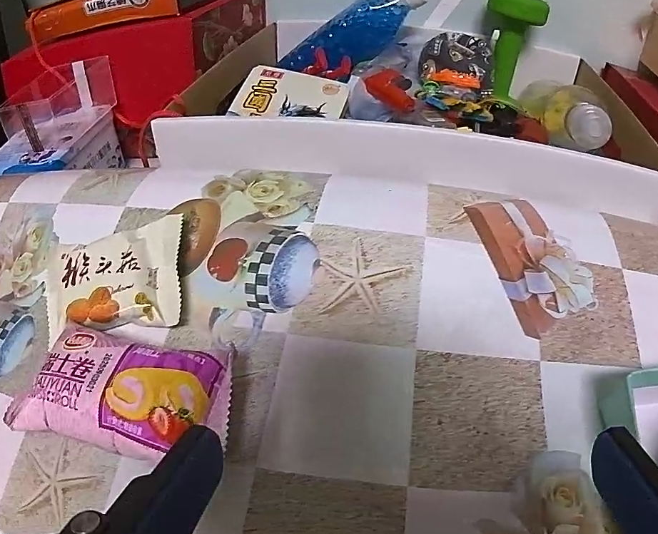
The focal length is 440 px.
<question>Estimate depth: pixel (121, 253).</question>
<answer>approximately 8.6 inches</answer>
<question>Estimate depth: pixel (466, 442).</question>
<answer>approximately 6.5 inches</answer>
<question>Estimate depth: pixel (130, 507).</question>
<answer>approximately 2.8 inches</answer>
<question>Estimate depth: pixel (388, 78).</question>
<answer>approximately 16.6 inches</answer>
